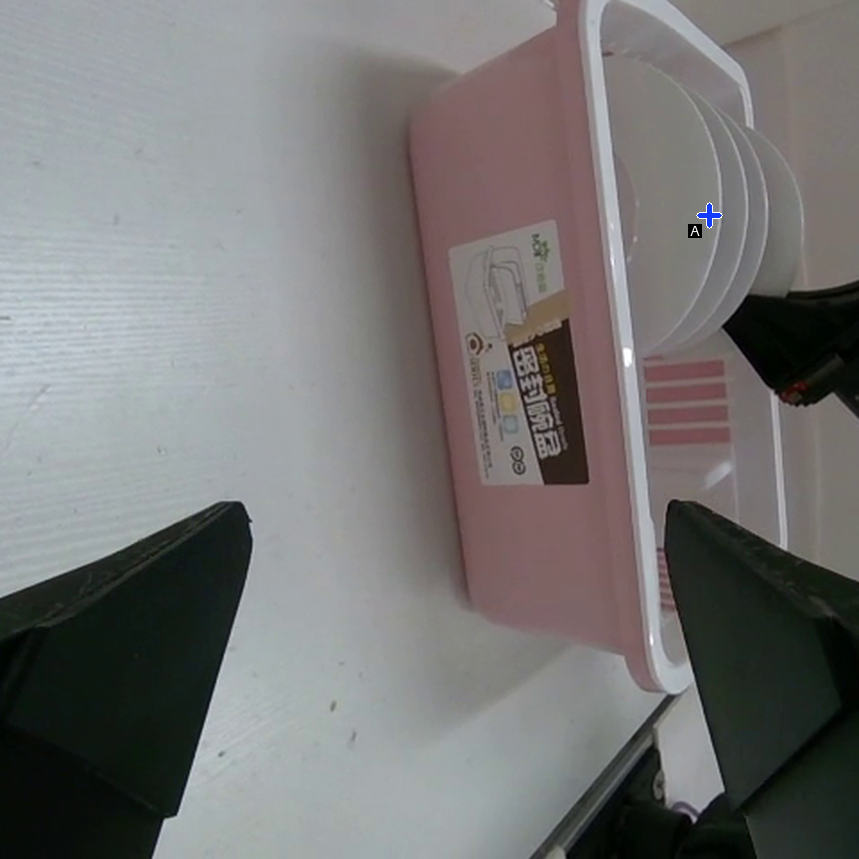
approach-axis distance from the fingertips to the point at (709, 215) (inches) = 9
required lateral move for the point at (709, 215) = right
